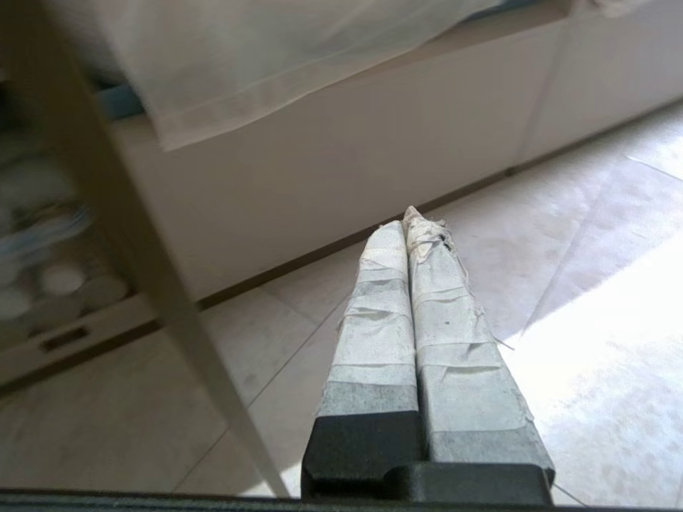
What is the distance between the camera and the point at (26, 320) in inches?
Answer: 30.8 inches.
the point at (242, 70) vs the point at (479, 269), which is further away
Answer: The point at (479, 269).
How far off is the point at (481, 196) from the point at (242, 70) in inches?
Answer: 28.2 inches.
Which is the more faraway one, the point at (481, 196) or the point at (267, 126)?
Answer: The point at (481, 196).
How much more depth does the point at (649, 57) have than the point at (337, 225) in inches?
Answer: 6.7 inches.
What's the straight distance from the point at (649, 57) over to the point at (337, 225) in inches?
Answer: 36.8 inches.
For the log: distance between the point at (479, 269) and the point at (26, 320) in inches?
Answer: 34.1 inches.
